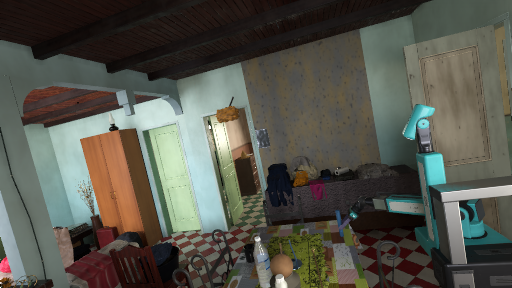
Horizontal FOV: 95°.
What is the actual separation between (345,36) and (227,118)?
2.094 m

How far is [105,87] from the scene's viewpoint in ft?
8.599

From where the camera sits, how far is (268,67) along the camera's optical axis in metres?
3.653

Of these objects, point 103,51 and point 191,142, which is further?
point 191,142

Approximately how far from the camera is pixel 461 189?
3.339ft

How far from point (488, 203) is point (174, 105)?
4056 mm

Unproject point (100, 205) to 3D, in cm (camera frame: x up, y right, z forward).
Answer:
(-110.0, -278.1, 424.4)

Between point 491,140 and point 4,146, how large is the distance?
365.8 centimetres

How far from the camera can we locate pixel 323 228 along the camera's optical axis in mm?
2030

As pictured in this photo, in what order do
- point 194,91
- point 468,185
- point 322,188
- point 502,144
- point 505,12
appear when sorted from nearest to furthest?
point 468,185 → point 505,12 → point 502,144 → point 322,188 → point 194,91

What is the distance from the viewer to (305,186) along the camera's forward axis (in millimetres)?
3326

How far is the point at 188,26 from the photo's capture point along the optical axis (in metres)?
2.182

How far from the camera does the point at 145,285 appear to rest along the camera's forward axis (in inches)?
82.80

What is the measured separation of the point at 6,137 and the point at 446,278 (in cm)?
280.5

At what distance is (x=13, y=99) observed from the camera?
1.783 metres

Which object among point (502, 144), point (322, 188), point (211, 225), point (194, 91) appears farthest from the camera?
point (211, 225)

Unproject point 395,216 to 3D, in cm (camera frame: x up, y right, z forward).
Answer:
(-95.0, 182.7, 310.8)

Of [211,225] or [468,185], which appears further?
[211,225]

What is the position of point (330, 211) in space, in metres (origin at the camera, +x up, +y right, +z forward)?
(-0.934, 1.030, 3.282)

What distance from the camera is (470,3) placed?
6.776 feet

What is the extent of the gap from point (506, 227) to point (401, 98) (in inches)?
74.58

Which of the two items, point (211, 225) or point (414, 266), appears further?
point (211, 225)

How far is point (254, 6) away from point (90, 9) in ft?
4.064
